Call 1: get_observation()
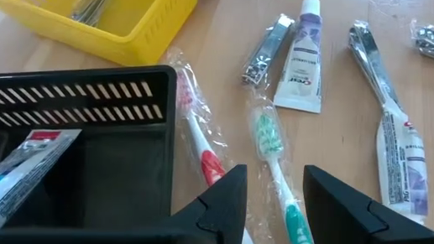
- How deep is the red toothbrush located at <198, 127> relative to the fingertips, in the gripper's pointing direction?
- ~9.2 cm.
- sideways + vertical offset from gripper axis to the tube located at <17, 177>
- 14.2 cm left and 2.3 cm down.
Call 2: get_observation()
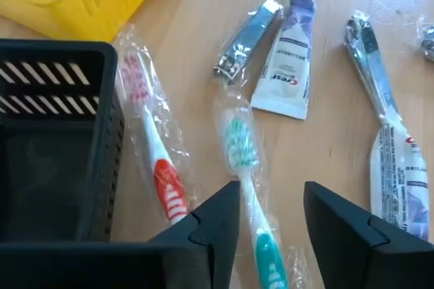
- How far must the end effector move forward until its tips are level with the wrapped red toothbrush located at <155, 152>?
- ~4.0 cm.
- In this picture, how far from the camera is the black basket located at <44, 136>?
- ~15.0 cm.
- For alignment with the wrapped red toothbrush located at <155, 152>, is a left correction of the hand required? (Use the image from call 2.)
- Yes.
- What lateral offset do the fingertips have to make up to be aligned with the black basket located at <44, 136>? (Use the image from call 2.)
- 12.8 cm left.
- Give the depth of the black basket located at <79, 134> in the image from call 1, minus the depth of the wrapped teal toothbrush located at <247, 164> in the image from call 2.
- 5.5 cm.
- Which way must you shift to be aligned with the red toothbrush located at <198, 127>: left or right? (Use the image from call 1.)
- Left.
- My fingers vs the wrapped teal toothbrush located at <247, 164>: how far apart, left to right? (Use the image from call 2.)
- 1.1 cm left.
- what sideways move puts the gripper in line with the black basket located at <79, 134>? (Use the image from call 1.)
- 13.6 cm left.
